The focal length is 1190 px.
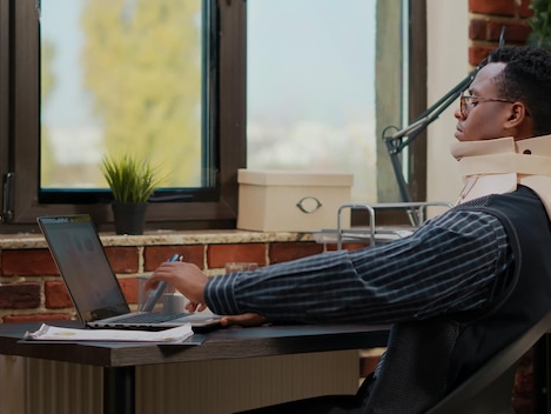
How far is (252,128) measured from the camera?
11.0 ft

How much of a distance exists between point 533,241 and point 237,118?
153 cm

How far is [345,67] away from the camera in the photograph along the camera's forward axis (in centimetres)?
351

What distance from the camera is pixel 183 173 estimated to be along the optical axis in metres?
3.25

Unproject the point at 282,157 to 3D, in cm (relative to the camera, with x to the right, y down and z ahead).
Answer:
(2, -14, 340)

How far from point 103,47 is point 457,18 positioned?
1106 mm

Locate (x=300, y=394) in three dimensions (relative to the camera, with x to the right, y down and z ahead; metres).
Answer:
(0.06, 0.48, 3.04)

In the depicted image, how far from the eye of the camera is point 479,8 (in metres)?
3.52

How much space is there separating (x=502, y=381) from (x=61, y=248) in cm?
86

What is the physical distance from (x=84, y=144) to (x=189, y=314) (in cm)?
85

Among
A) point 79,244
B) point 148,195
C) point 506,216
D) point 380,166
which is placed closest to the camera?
point 506,216

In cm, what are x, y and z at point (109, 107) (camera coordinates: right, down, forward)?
(-43, -26, 310)

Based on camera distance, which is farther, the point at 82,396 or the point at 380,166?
the point at 380,166

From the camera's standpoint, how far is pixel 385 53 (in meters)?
3.60

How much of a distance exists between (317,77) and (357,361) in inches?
32.9

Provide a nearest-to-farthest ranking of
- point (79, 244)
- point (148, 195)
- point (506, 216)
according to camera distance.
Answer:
point (506, 216) < point (79, 244) < point (148, 195)

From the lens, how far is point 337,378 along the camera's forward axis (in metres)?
3.15

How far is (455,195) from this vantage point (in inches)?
140

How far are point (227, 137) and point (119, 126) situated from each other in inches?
12.7

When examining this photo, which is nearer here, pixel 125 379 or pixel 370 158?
pixel 125 379

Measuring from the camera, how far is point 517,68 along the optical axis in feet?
6.70

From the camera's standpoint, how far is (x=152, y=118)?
3177 mm

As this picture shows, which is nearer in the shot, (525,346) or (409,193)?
(525,346)
